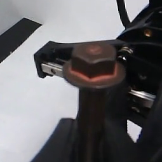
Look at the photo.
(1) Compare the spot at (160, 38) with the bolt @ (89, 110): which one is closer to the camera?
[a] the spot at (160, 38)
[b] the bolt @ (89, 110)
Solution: b
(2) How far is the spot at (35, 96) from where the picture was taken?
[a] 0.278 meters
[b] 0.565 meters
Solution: b
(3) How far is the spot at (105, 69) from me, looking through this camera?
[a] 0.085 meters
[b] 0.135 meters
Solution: a
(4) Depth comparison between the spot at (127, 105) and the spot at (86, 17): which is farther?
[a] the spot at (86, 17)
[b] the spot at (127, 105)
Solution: a
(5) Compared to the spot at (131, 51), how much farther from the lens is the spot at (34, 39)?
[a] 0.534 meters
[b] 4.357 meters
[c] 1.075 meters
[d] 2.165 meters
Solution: a
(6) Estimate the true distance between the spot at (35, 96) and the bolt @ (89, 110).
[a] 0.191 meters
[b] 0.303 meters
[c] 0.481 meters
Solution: c
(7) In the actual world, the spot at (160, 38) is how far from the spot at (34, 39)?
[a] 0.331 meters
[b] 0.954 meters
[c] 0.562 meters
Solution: c
